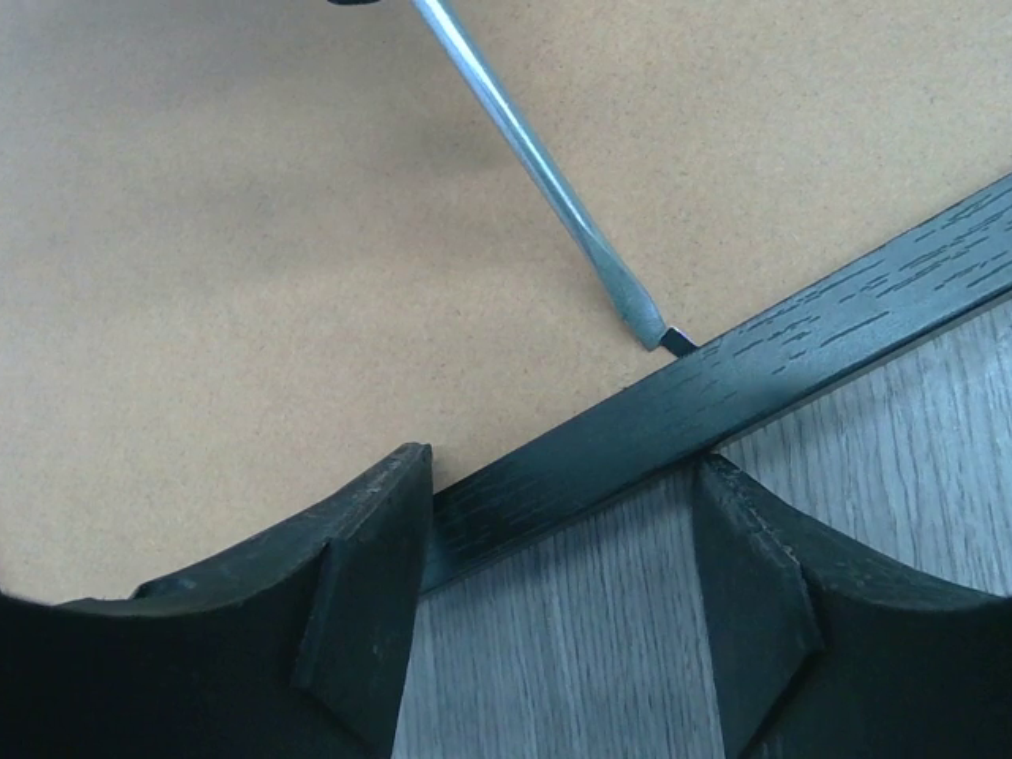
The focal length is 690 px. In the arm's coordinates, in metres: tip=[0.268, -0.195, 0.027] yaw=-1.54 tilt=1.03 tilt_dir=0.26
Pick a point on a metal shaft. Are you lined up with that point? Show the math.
Metal shaft: pixel (630, 299)
Where the gripper would land, going straight down: (561, 465)
Error right in the picture ~ 0.015 m
Error up in the picture ~ 0.037 m
Picture right, in the arm's axes = (cos(yaw), sin(yaw)) = (cos(-1.54), sin(-1.54)) = (0.031, -1.000)
Picture up, in the arm's axes = (-sin(yaw), cos(yaw)) = (1.000, 0.031)
Move = error right * picture right + error up * picture up = 0.015 * (0.031, -1.000) + 0.037 * (1.000, 0.031) = (0.037, -0.014) m
Goal = tip + move = (0.268, -0.195) + (0.037, -0.014) = (0.305, -0.209) m
Length of the move = sqrt(0.037**2 + (-0.014)**2) = 0.040 m
Lined up (within 0.02 m)? 0.040 >= 0.02, so no
